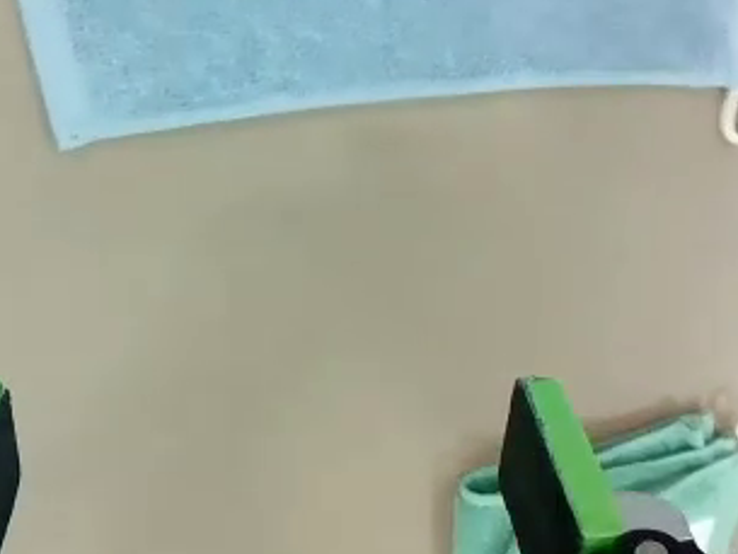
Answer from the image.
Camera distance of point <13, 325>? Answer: 15.9 inches
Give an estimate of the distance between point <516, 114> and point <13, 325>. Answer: 10.3 inches
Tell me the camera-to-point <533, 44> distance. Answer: 15.2 inches
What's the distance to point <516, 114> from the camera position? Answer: 15.8 inches
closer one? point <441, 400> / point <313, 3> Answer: Point <313, 3>
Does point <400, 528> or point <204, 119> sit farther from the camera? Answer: Point <400, 528>
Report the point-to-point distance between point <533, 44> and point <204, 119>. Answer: 6.0 inches
